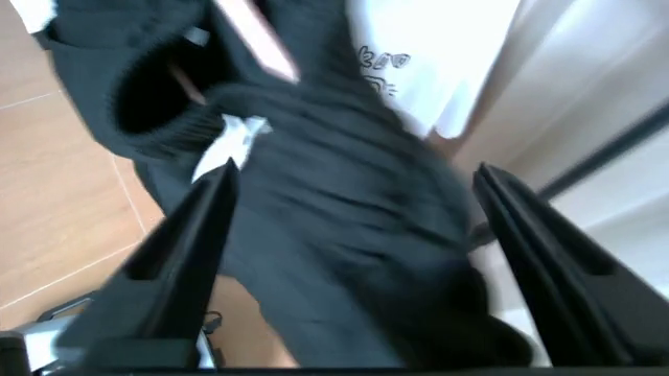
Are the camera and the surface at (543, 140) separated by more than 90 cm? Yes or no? No.
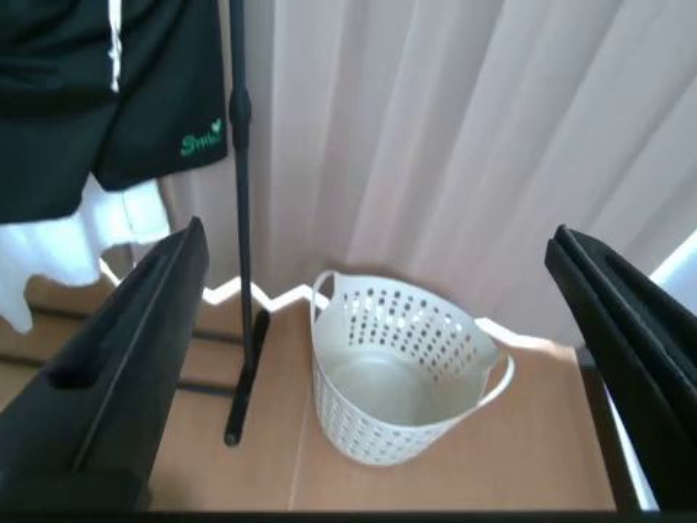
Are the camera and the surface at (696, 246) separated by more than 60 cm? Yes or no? Yes.
